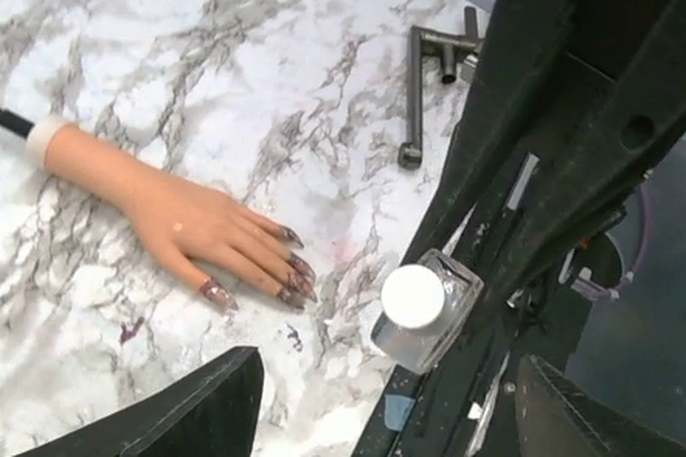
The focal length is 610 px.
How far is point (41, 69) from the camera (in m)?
0.568
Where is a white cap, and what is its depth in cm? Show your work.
Pixel: (413, 297)
Endpoints: (399, 269), (427, 325)
Span in pixels = √((427 − 399)² + (325 − 269)²) = 63 px
Actual span ≈ 1.5 cm
Depth = focal length × actual span ÷ span in pixels = 610 × 1.5 ÷ 63 = 14.5 cm
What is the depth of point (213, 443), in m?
0.113
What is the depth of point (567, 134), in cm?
19.4
